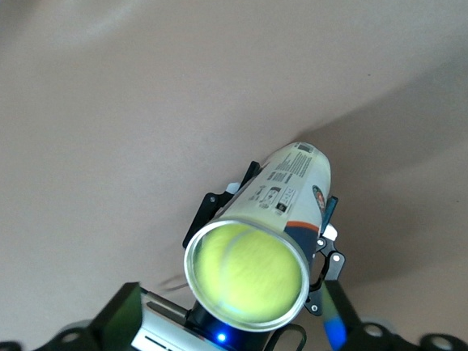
The gripper needs to line up with the tennis ball at (248, 272); what side-to-side move does that take? Right 8mm.
please estimate depth for the tennis ball at (248, 272) 177mm.
